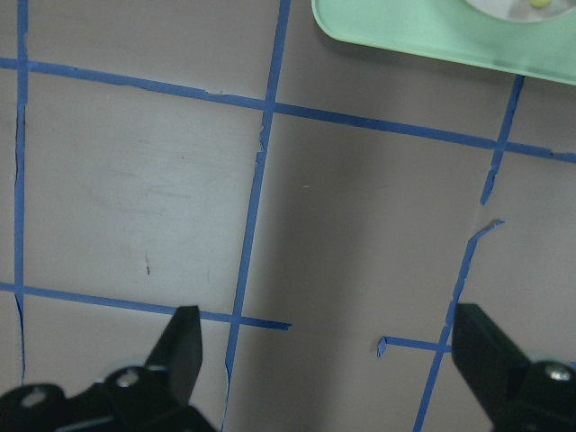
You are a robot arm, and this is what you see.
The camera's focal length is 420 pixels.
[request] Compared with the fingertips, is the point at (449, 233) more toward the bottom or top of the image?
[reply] top
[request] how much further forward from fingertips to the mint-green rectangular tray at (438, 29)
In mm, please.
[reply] 274 mm
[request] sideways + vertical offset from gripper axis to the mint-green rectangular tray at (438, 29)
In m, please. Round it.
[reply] right by 0.12 m / up by 0.16 m
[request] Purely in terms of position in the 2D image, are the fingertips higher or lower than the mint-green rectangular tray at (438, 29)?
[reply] lower
